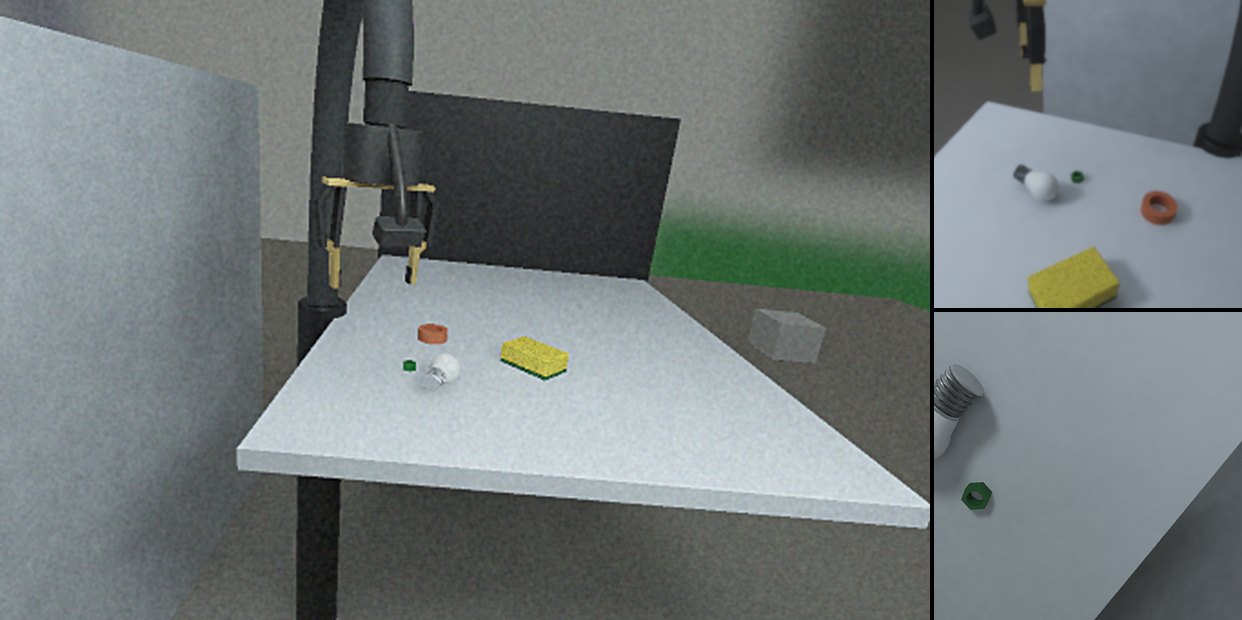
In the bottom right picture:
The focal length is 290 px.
**Give me the direct distance from the nut at pixel (x=974, y=501) to the spot at (x=945, y=342).**
About 120 mm.

**The nut at pixel (x=974, y=501) is how far from the camera?**
About 240 mm.

**When you look at this photo, can you tell me which of the two, the spot at (x=1116, y=332) or the spot at (x=1222, y=602), is positioned farther away from the camera that took it?**
The spot at (x=1222, y=602).

**Give the depth of the spot at (x=945, y=342) relative to the camera.**
About 198 mm.

**Is the spot at (x=1036, y=377) or is the spot at (x=1061, y=593) the farther one from the camera?**
The spot at (x=1061, y=593).

**Find the depth of the spot at (x=1153, y=431).**
About 225 mm.

